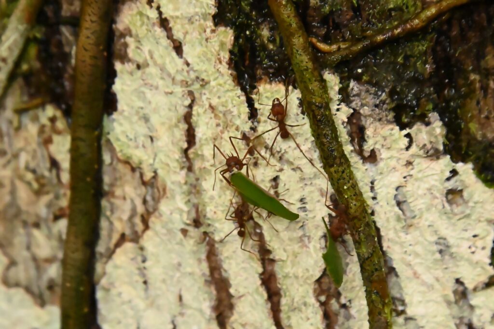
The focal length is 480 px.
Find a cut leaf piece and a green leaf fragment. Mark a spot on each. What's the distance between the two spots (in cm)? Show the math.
Cut leaf piece: at (260, 197), depth ≈ 8.7 cm
Green leaf fragment: at (333, 260), depth ≈ 8.6 cm
Difference in the image plane ≈ 1.7 cm
Depth difference = 8.7 - 8.6 = 0.1 cm
Straight-line distance = sqrt(difference in the image plane^2 + depth difference^2) = sqrt(1.7^2 + 0.1^2) = 1.7 cm
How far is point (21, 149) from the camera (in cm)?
10.1
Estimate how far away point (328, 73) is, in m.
0.086
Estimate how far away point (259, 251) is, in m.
0.095
